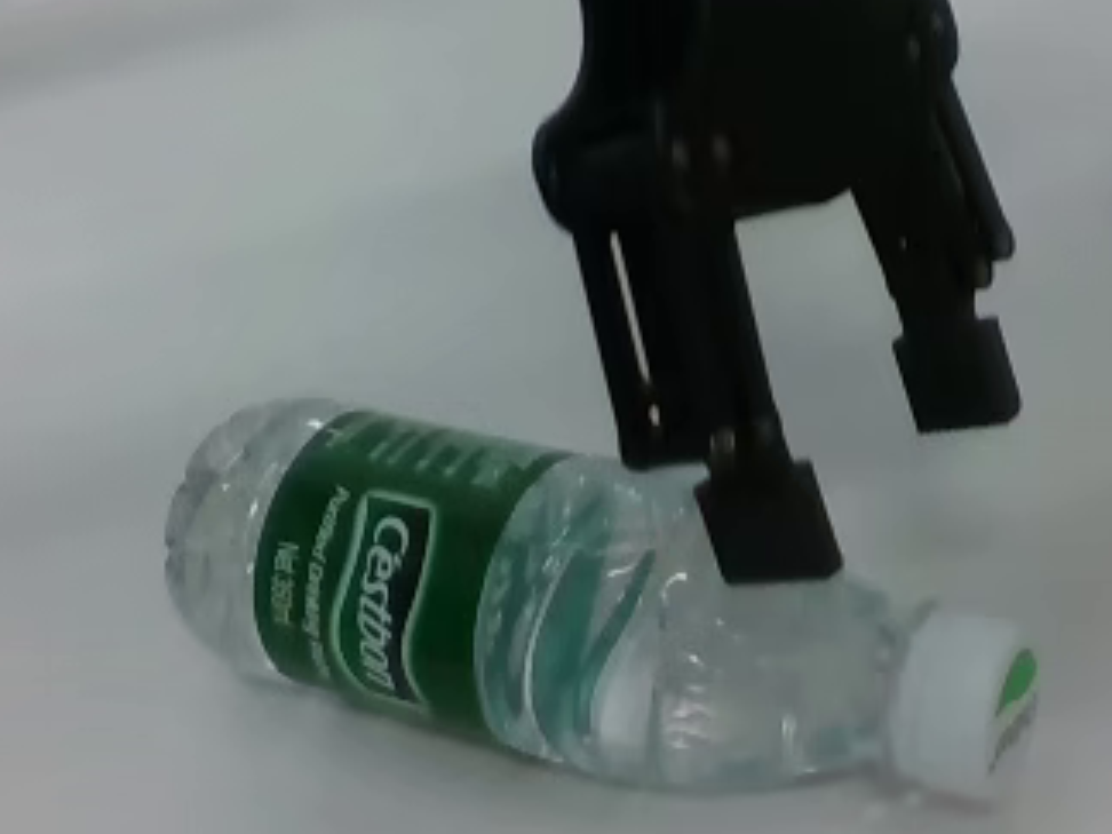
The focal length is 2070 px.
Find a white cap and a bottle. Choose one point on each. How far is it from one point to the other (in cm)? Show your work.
White cap: at (969, 684), depth ~ 36.7 cm
Bottle: at (519, 598), depth ~ 39.2 cm
Offset in the image plane ~ 8.1 cm
Depth offset = 39.2 - 36.7 = 2.5 cm
Total distance = sqrt(offset in the image plane**2 + depth offset**2) = sqrt(8.1**2 + 2.5**2) = 8.5 cm
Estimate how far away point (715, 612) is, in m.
0.387
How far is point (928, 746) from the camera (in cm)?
37.1
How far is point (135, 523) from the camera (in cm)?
51.6
